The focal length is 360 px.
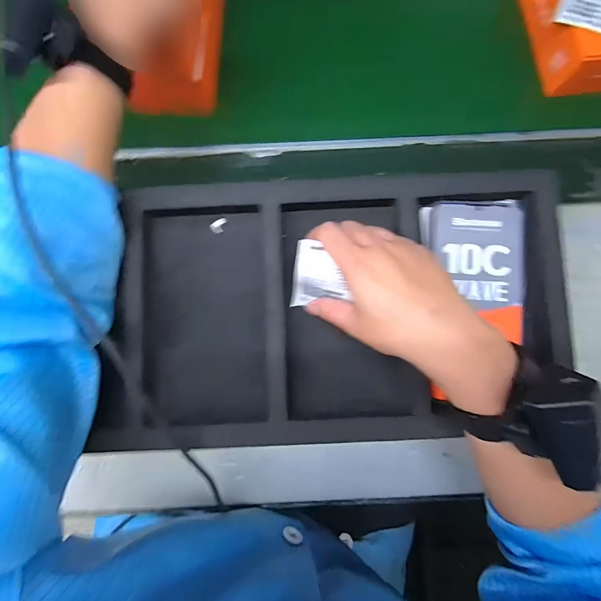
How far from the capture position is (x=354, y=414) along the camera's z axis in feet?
0.959

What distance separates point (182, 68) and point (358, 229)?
258 millimetres

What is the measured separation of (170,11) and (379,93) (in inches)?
18.85

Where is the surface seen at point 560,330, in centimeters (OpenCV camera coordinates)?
(21.5, 2.5, 29.5)

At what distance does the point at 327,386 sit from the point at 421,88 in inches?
24.09

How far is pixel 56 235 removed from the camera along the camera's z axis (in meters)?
0.245

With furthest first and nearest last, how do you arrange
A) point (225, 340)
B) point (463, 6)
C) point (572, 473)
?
point (463, 6), point (225, 340), point (572, 473)

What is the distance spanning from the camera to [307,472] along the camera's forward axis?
0.365 m

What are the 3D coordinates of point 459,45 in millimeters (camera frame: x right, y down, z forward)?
(267, -430, 602)

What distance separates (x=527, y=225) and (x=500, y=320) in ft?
0.286

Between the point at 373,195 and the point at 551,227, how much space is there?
0.152 metres

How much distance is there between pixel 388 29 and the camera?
65.0 cm

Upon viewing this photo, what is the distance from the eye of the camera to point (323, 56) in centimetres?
70.0

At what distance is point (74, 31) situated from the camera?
250 millimetres

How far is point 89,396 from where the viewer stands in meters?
0.267

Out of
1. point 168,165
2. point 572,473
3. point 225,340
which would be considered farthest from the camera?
point 168,165

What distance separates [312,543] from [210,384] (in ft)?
0.623

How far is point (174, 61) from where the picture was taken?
1.151ft

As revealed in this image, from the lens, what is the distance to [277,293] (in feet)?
0.982

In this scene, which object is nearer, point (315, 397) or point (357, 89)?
point (315, 397)

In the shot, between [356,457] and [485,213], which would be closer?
[485,213]

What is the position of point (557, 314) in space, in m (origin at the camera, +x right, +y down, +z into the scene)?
(0.211, 0.011, 0.295)

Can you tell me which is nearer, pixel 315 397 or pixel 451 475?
pixel 315 397
